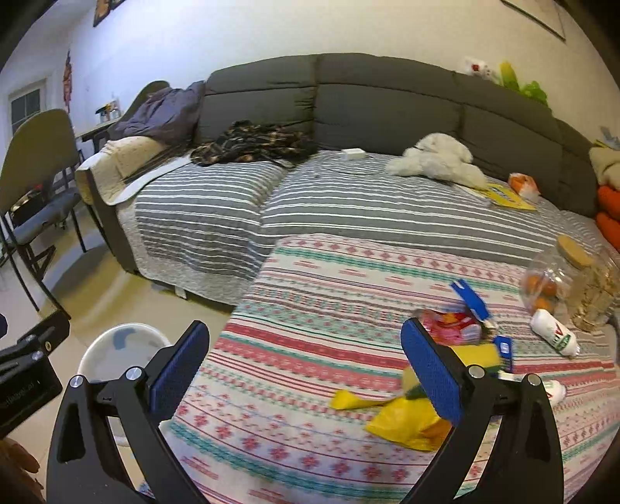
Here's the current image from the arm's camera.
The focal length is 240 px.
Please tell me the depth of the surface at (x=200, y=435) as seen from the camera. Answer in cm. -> 16.8
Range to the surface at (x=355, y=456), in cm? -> 15.6
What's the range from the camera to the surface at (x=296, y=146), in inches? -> 28.2
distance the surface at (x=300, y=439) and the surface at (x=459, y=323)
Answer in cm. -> 21.4
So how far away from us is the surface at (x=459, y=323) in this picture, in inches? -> 9.0
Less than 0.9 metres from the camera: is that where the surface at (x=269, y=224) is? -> Yes.
